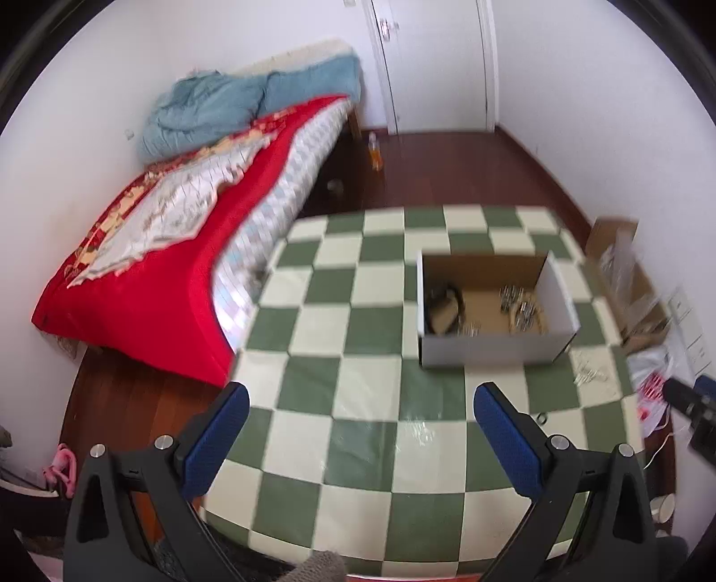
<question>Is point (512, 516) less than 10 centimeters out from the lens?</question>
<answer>No.</answer>
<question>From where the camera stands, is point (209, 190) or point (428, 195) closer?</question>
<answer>Point (209, 190).</answer>
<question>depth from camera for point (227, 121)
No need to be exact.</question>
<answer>134 centimeters.</answer>
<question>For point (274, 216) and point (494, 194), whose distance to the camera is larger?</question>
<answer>Point (494, 194).</answer>
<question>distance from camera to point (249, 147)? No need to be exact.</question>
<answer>86 centimeters.</answer>
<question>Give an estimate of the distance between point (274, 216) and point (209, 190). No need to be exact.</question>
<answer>34 centimeters.</answer>
